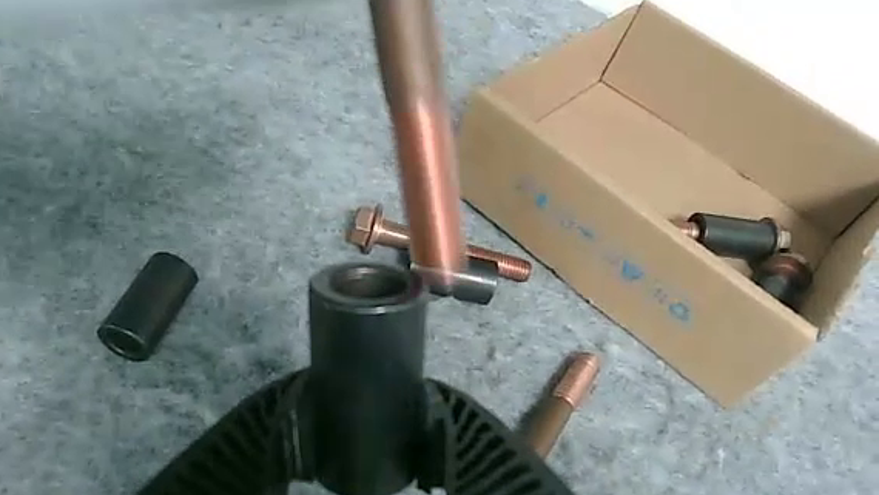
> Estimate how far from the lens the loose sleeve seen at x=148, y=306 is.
22.5 centimeters
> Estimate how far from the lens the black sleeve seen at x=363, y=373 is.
10.8 centimeters
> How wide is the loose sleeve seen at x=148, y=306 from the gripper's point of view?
1.8 centimeters
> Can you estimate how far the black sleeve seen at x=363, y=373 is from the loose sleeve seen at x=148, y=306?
13.9 centimeters
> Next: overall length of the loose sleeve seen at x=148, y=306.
3.8 centimeters
